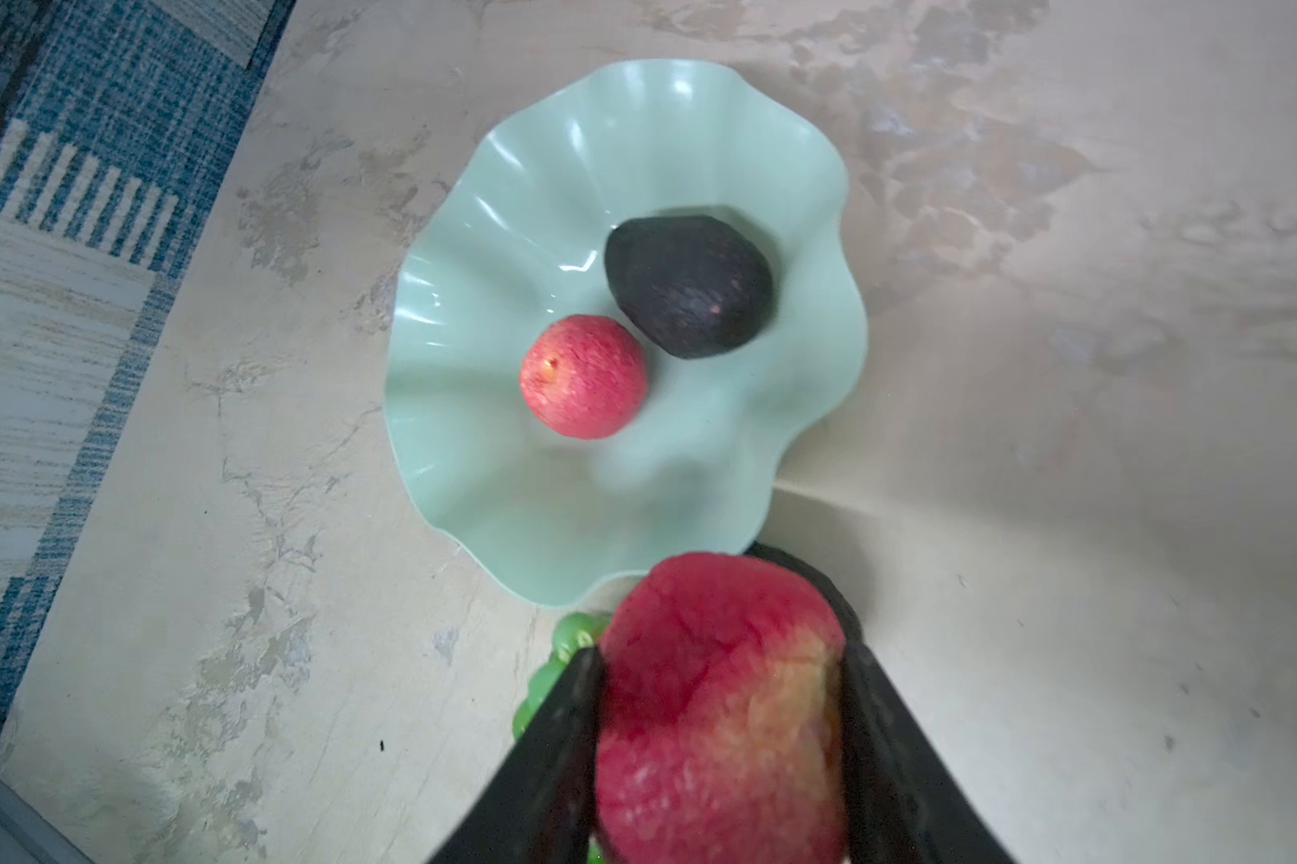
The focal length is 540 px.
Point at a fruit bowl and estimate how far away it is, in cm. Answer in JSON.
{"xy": [662, 136], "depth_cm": 26.7}
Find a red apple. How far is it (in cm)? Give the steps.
Pixel: (582, 366)
Edges: (542, 421), (629, 333)
Apparent size = sqrt((629 - 542)**2 + (421 - 333)**2) = 124 px
Physical size ~ 5.4 cm
Depth = focal length * physical size / apparent size = 540 * 5.4 / 124 = 23.5 cm
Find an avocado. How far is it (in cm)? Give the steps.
Pixel: (689, 276)
Edges: (611, 292), (772, 279)
Apparent size = sqrt((772 - 611)**2 + (292 - 279)**2) = 162 px
Physical size ~ 7.4 cm
Depth = focal length * physical size / apparent size = 540 * 7.4 / 162 = 24.7 cm
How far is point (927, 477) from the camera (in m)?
0.23
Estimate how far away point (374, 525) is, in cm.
32.3
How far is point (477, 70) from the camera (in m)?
0.40
